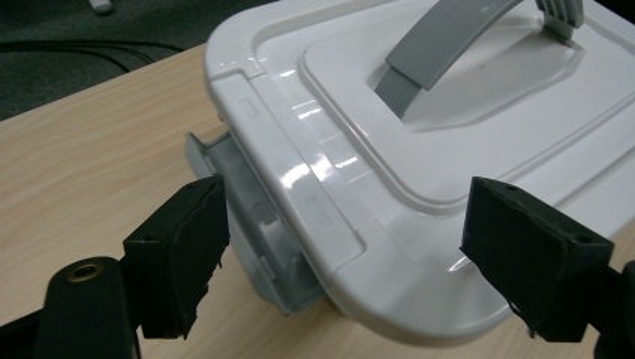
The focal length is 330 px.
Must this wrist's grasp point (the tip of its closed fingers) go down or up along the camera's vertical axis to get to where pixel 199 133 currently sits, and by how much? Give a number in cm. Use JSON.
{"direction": "up", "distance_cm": 4.6}

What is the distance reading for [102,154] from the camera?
10.30 inches

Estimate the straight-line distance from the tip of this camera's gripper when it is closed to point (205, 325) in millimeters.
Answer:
151

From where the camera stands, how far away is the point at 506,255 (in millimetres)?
77

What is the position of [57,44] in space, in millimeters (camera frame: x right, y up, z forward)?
(-952, 498, 1187)

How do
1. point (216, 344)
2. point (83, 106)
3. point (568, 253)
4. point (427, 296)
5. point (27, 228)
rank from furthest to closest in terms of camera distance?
point (83, 106), point (27, 228), point (216, 344), point (427, 296), point (568, 253)

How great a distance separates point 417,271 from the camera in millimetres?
93

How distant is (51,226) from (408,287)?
25.3cm

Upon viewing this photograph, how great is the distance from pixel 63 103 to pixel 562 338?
364 mm

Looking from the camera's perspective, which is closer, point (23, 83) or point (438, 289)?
point (438, 289)

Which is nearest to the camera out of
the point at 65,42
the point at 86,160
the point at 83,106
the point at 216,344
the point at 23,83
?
the point at 216,344

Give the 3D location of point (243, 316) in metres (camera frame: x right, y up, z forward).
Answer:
(-0.047, -0.090, 0.210)

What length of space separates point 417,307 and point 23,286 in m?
0.248

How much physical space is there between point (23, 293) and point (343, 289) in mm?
229

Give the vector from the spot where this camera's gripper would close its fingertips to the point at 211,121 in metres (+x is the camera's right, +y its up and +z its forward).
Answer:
(-0.103, 0.058, 0.177)

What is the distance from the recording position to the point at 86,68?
1146 mm

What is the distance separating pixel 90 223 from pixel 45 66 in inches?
50.05

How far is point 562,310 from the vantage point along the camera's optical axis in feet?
0.213

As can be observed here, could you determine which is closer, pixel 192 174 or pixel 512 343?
pixel 512 343

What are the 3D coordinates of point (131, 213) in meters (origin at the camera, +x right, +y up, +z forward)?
(-0.136, -0.025, 0.238)

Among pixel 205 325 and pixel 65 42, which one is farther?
pixel 65 42

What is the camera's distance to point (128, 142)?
0.270m

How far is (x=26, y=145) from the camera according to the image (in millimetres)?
259

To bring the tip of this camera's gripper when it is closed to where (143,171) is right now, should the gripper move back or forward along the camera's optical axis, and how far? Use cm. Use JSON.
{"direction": "forward", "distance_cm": 14.5}

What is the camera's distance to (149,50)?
1223 mm

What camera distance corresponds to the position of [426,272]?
0.093 m
